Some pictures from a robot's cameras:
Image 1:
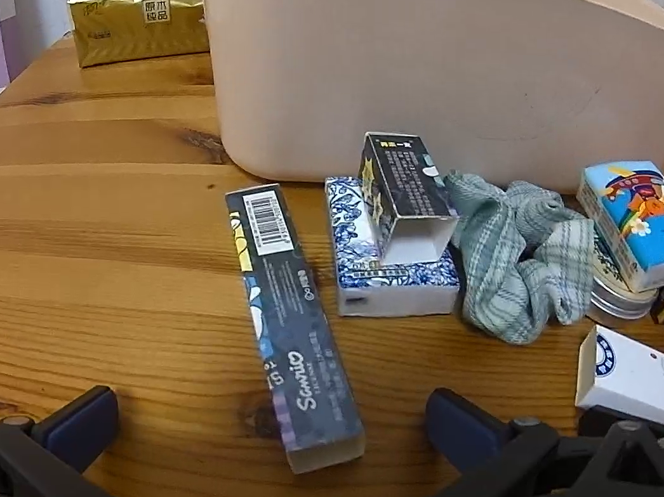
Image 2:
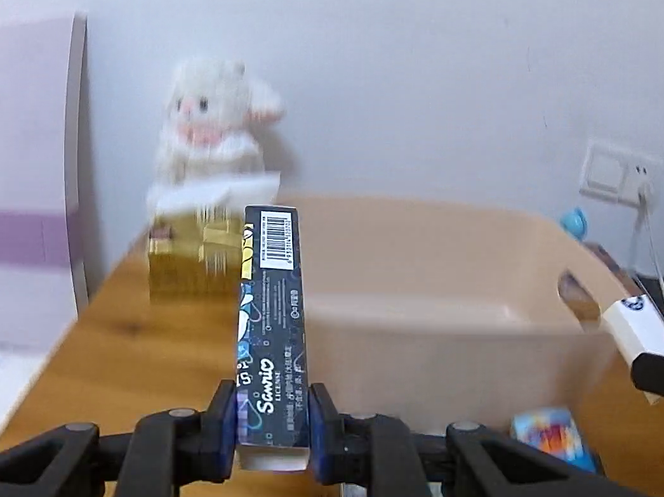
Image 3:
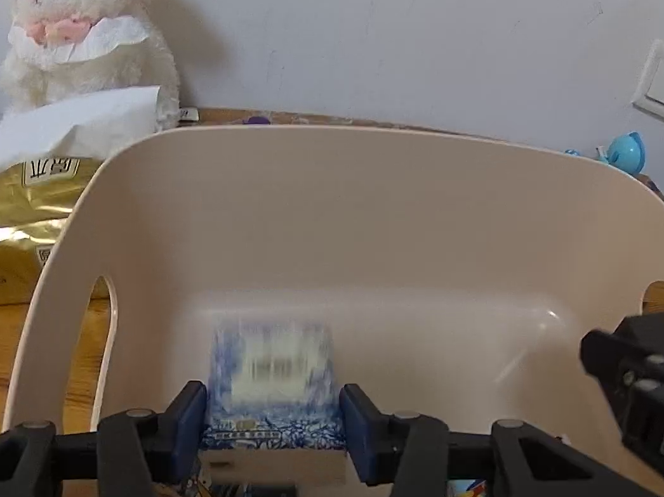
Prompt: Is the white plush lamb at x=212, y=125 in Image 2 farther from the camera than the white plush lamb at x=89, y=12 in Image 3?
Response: yes

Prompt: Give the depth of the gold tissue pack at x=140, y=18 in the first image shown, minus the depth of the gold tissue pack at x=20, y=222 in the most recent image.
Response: 2.8 in

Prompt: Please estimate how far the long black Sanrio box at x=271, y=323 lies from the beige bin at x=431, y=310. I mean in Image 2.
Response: 14.7 in

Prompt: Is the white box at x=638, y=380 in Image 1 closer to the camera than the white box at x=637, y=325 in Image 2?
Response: yes

